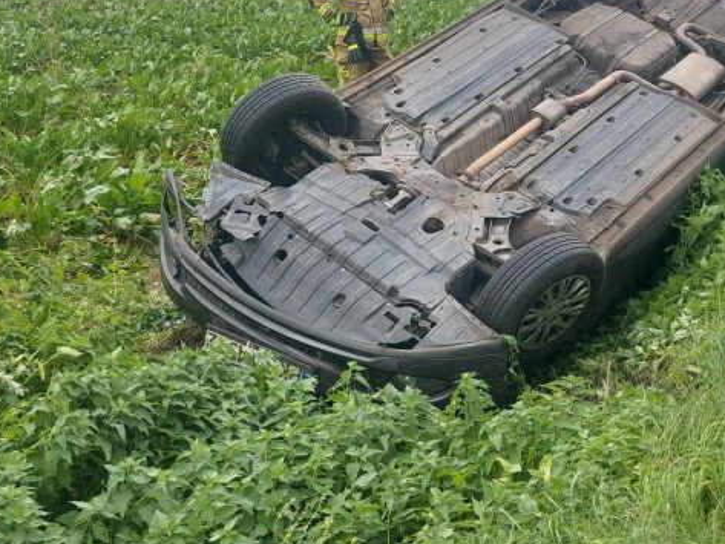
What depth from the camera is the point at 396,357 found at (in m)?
4.14

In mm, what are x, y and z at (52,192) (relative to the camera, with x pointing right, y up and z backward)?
(-2273, 599, -6980)

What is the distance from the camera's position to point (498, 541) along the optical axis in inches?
117

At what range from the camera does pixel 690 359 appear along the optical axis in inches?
163

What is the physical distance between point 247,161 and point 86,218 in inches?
65.7

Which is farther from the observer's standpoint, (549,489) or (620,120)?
(620,120)

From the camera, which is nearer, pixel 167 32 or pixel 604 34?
pixel 604 34

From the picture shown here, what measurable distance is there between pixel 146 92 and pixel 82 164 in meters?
2.07

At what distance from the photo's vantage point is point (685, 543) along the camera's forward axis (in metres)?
2.78

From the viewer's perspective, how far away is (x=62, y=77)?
10290 millimetres

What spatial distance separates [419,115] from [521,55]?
1.09 meters

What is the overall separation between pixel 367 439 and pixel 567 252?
60.0 inches

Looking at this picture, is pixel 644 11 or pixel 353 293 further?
pixel 644 11

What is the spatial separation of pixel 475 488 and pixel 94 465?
4.94 feet

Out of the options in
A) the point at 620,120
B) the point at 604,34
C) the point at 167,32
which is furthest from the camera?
the point at 167,32

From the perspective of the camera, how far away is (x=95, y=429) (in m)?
3.61

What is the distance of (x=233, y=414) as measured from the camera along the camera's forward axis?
12.9ft

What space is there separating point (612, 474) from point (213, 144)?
5.96 metres

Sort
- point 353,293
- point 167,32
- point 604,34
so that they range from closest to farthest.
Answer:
1. point 353,293
2. point 604,34
3. point 167,32

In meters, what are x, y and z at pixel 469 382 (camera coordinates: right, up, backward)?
(0.47, -0.47, -3.95)

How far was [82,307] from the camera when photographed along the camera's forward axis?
5.23 m

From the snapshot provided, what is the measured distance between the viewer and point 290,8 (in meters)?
15.4

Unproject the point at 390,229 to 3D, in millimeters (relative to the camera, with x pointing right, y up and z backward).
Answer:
(160, 240, -5059)
